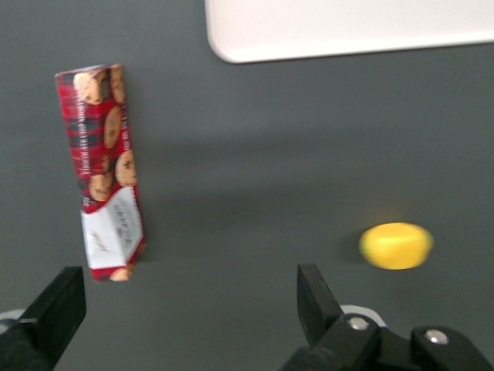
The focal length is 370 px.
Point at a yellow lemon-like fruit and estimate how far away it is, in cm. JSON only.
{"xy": [391, 245], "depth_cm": 46.1}
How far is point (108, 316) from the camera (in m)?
0.53
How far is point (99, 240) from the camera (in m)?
0.40
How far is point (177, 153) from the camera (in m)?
0.47
